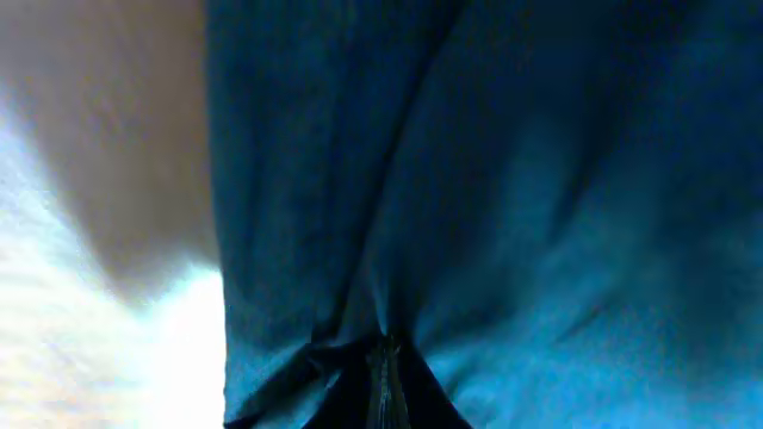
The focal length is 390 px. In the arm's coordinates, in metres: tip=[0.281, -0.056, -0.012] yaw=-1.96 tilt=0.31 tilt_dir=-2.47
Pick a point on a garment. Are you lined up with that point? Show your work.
Garment: pixel (489, 155)
Where the gripper would land: (369, 320)
Gap right in the picture ≈ 0.033 m
Gap up in the picture ≈ 0.040 m
Picture right, in the arm's axes = (cos(yaw), sin(yaw)) = (cos(-1.96), sin(-1.96)) = (-0.379, -0.925)
Picture up, in the arm's axes = (-sin(yaw), cos(yaw)) = (0.925, -0.379)
Move = gap right · picture right + gap up · picture up = 0.033 · (-0.379, -0.925) + 0.040 · (0.925, -0.379) = (0.024, -0.046) m
New position = tip + move = (0.281, -0.056) + (0.024, -0.046) = (0.305, -0.102) m
Distance to move = √(0.024² + (-0.046)²) = 0.052 m
Lined up (within 0.02 m)? 0.052 ≥ 0.02, so no
